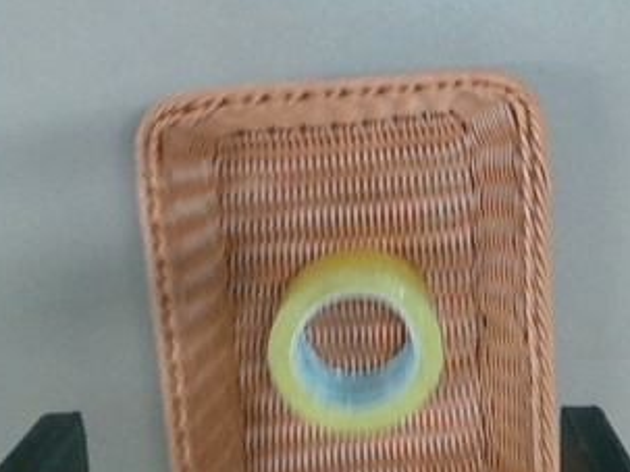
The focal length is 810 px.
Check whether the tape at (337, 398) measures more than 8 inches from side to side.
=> No.
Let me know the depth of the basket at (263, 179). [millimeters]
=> 538
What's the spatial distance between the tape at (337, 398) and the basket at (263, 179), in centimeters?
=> 15.3
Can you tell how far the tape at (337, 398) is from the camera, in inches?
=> 21.0
